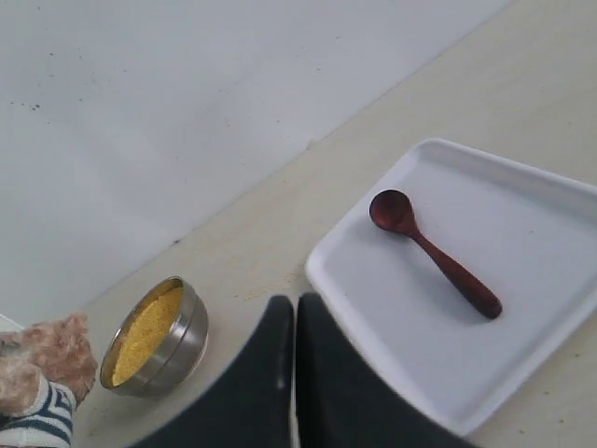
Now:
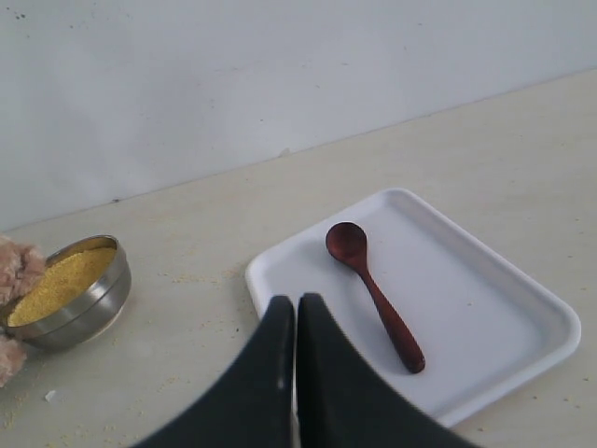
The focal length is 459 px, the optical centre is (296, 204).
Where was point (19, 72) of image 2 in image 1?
[53, 157]
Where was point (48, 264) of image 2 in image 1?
[130, 320]
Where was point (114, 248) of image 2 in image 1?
[181, 287]
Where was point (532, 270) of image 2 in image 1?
[586, 175]
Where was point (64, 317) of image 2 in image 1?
[157, 363]
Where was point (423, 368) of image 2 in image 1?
[500, 311]
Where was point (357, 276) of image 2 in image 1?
[410, 240]
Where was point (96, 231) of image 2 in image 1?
[163, 277]
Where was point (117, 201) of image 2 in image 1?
[177, 241]
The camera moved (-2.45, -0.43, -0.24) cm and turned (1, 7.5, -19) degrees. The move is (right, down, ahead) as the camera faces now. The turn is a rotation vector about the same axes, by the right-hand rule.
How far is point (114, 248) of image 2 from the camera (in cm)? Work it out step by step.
Same point in image 1: (181, 287)
Lens distortion: small
Without the rotation = (181, 287) rotated by (-1, -7.5, 19) degrees = (92, 245)
Shift in x = 92 - 114 = -22 px
Pixels from centre = 92 - 296 = -204 px
Depth = (focal length * move right - pixels from centre * move ahead) / shift = (459 * (-2.45) - (-204) * (-0.24)) / (-22) = (-1124.55 - 48.96) / (-22) = -1173.51 / (-22) = 53.3 cm
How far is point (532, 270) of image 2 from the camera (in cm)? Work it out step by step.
Same point in image 1: (586, 175)
Lens distortion: small
Without the rotation = (586, 175) rotated by (-1, -7.5, 19) degrees = (502, 265)
Shift in x = 502 - 532 = -30 px
Pixels from centre = 502 - 296 = 206 px
Depth = (focal length * move right - pixels from centre * move ahead) / shift = (459 * (-2.45) - 206 * (-0.24)) / (-30) = (-1124.55 - (-49.44)) / (-30) = -1075.11 / (-30) = 35.8 cm
